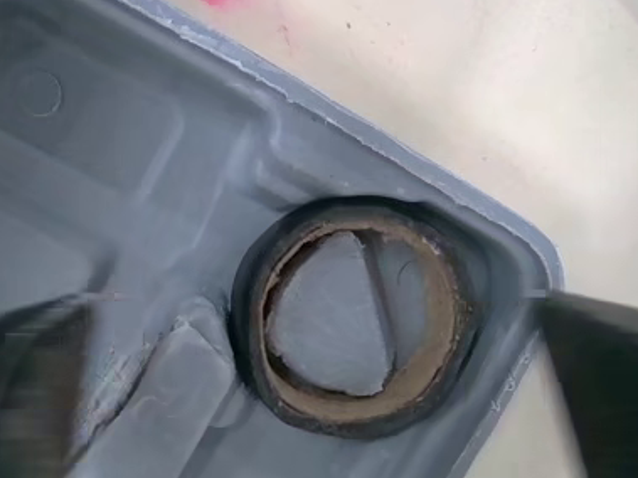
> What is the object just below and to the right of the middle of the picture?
It looks like a roll of black tape with a brown cardboard core.
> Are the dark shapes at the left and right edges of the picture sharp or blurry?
They are blurry and out of focus.
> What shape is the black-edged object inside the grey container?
A round ring
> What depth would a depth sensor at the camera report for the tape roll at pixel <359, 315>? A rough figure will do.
About 12 centimetres.
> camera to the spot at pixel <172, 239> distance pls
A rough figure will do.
About 12 centimetres.
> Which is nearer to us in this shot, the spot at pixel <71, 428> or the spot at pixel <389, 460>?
The spot at pixel <71, 428>.
